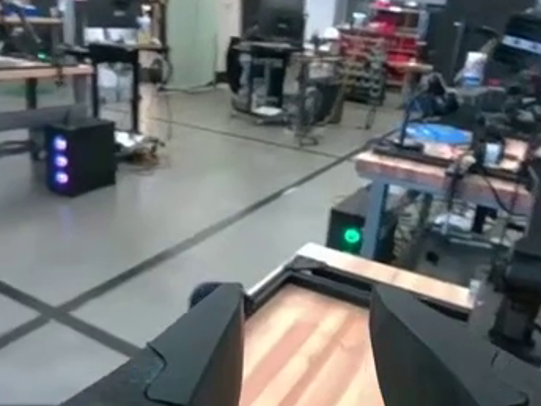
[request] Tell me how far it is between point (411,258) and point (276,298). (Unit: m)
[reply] I get 1.80 m.
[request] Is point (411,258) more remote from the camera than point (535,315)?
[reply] yes
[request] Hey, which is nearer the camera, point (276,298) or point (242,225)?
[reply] Point (276,298) is closer.
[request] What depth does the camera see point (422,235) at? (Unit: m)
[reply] About 2.67 m.
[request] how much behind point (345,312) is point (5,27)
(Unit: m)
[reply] 2.61 m.
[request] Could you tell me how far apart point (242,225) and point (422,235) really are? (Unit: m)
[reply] Somewhere around 1.18 m.
